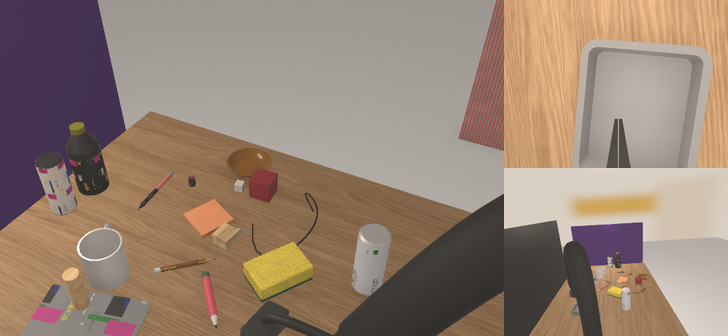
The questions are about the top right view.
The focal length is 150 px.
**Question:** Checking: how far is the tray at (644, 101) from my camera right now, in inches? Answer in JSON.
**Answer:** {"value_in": 6.1}

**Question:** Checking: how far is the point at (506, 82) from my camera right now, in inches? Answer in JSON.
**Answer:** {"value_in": 7.2}

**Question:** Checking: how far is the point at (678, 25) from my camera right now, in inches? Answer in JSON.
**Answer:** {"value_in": 5.8}

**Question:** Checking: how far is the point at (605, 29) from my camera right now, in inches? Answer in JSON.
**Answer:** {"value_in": 6.3}

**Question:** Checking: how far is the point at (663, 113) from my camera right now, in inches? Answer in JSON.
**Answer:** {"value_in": 6.0}

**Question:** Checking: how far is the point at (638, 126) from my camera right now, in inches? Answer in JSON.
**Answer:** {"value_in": 6.2}

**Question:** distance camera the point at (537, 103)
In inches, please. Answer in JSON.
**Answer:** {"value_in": 7.0}

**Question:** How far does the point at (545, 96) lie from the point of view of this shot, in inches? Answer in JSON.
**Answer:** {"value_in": 6.9}

